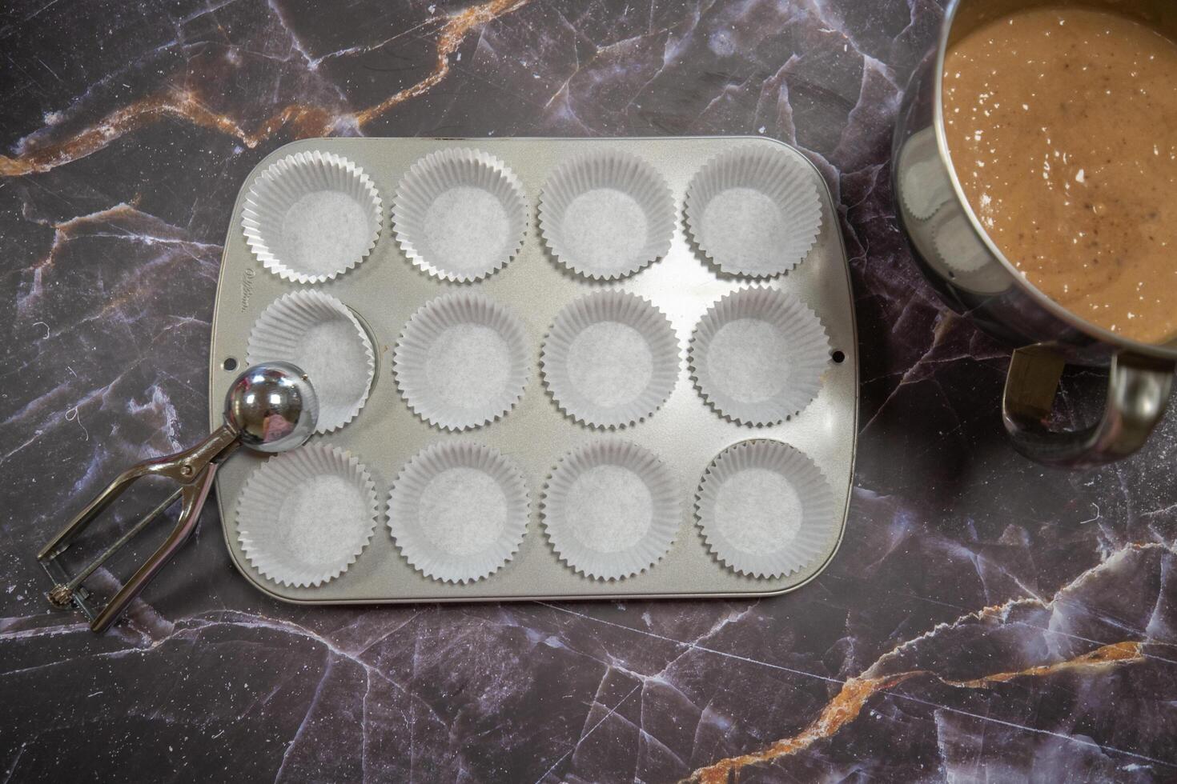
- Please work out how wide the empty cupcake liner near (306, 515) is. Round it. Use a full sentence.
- The physical width of the empty cupcake liner near (306, 515) comes out to 8 centimeters.
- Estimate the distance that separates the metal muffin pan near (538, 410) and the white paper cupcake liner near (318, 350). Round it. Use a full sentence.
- Between the metal muffin pan near (538, 410) and the white paper cupcake liner near (318, 350), the distance is 12 centimeters.
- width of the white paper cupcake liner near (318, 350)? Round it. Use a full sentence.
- The true width of the white paper cupcake liner near (318, 350) is 7 centimeters.
